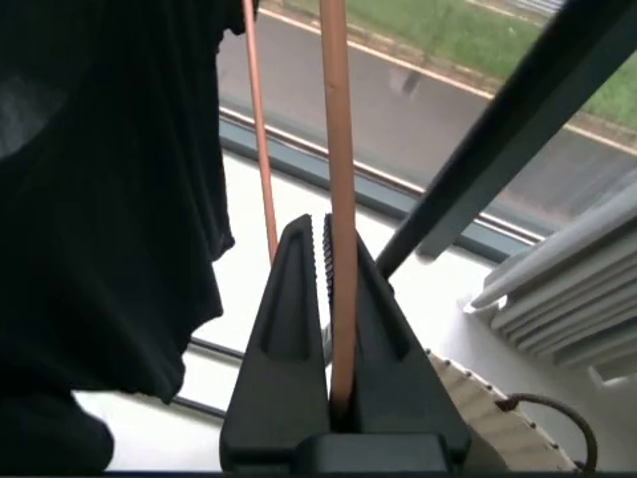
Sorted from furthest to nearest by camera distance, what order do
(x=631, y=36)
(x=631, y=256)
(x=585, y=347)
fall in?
(x=585, y=347), (x=631, y=256), (x=631, y=36)

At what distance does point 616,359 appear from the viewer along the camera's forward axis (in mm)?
1184

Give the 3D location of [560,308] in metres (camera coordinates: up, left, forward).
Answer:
(-0.168, -0.579, 1.080)

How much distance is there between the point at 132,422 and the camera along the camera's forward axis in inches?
37.45

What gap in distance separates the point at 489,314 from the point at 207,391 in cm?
81.3

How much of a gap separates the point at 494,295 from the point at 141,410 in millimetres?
947

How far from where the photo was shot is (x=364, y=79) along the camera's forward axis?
43.73 inches

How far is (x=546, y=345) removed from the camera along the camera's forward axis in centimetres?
120.8

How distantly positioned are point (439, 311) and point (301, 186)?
547 millimetres

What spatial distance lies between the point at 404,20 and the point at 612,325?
85.1cm

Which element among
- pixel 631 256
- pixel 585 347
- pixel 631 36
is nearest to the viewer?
pixel 631 36

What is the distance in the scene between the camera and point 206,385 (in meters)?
1.03

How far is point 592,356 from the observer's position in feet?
3.85

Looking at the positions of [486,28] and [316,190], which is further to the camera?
[316,190]

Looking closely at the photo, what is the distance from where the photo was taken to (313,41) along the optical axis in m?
1.08

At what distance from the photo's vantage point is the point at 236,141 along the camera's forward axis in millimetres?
1305

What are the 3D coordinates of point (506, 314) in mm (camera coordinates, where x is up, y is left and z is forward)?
(-199, -496, 1185)

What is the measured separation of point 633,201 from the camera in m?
0.82

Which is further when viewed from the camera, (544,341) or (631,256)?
(544,341)

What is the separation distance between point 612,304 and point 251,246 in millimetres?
873

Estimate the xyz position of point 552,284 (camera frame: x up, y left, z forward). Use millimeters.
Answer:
(-106, -541, 1043)

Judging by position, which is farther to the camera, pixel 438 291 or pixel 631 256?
pixel 438 291

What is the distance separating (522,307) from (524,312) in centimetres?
1.7
